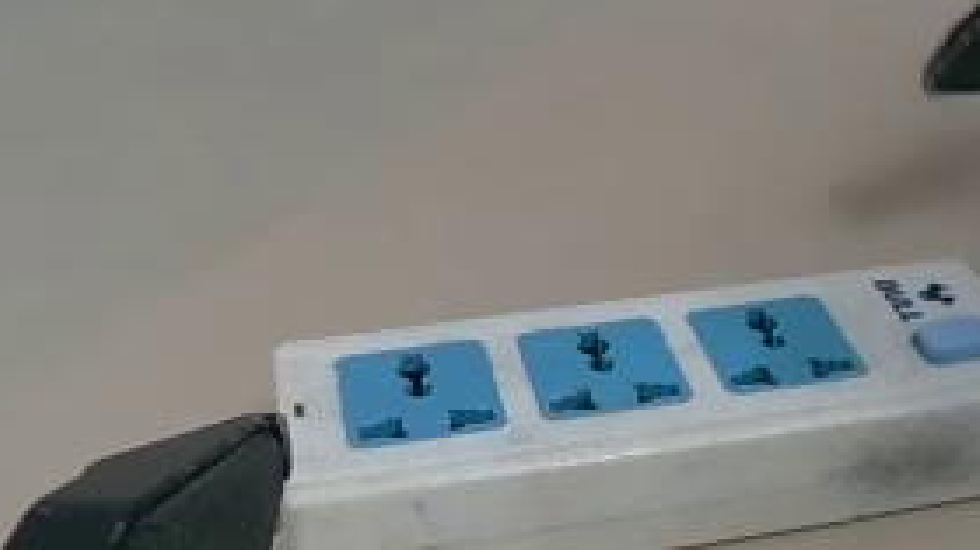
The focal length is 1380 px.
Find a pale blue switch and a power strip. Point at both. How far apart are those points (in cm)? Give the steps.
Pale blue switch: pixel (950, 338), depth ~ 31.6 cm
Power strip: pixel (516, 443), depth ~ 28.8 cm
Difference in the image plane ~ 10.0 cm
Depth difference = 31.6 - 28.8 = 2.8 cm
Total distance = sqrt(difference in the image plane**2 + depth difference**2) = sqrt(10.0**2 + 2.8**2) = 10.4 cm
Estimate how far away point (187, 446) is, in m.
0.09
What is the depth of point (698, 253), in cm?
40.9
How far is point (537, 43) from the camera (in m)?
0.53
